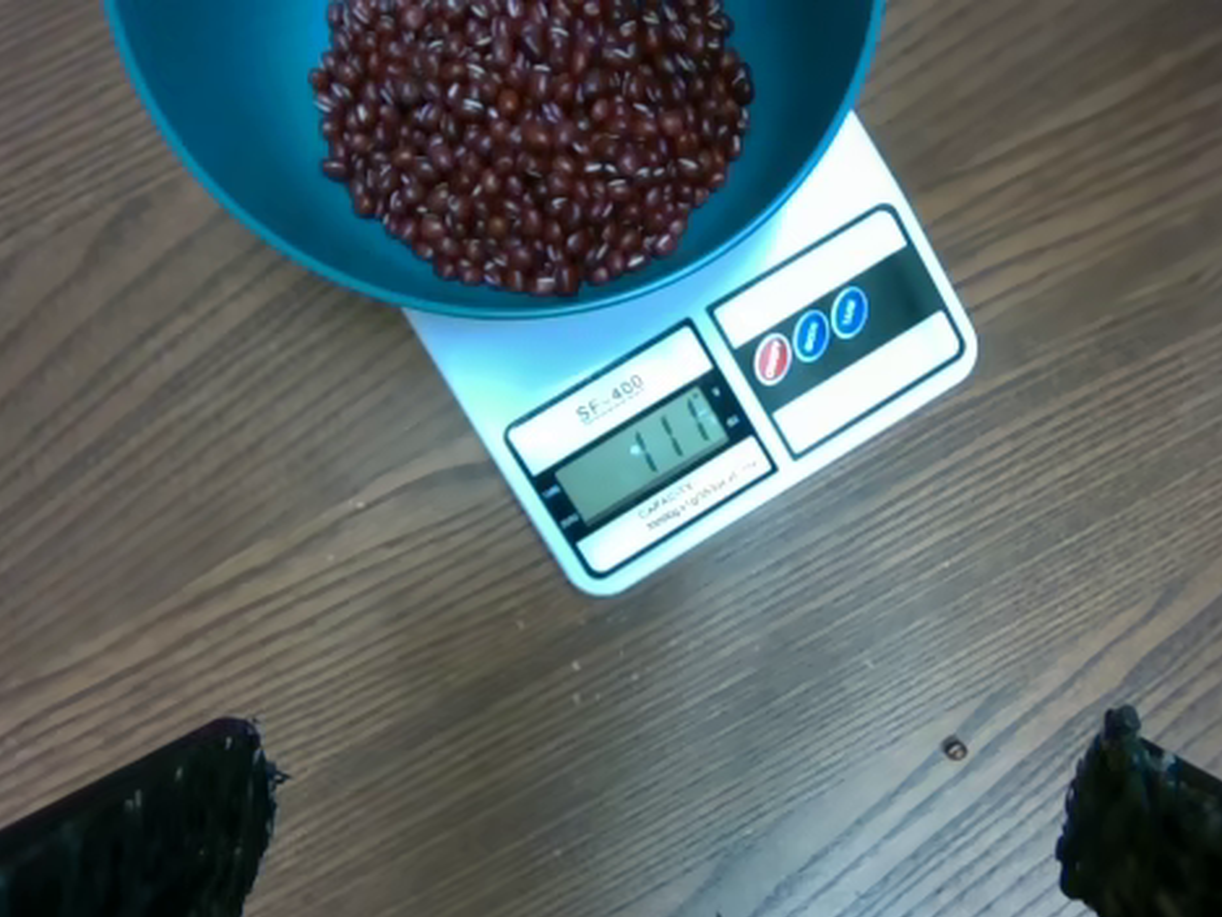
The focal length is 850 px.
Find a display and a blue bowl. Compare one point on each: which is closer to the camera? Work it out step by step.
Display: at (673, 438), depth ≈ 26.5 cm
Blue bowl: at (222, 53), depth ≈ 20.6 cm
Depths: 20.6 < 26.5
Closer: blue bowl
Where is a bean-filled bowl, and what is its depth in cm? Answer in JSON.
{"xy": [506, 157], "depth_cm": 22.3}
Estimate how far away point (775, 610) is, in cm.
28.4
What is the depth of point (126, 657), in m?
0.270
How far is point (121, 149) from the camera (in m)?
0.273
